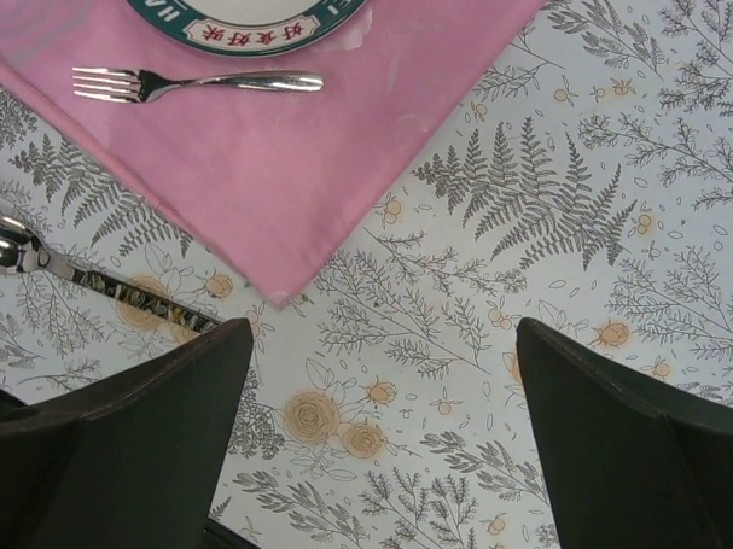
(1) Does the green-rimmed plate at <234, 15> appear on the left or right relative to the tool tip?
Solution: Left!
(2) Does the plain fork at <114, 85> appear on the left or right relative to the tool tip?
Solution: Left!
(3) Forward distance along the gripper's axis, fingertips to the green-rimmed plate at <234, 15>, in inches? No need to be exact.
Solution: The green-rimmed plate at <234, 15>: 10in.
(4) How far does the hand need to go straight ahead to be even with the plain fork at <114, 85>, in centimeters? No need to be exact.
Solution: Around 22cm forward.
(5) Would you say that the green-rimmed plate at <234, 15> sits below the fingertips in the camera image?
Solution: No.
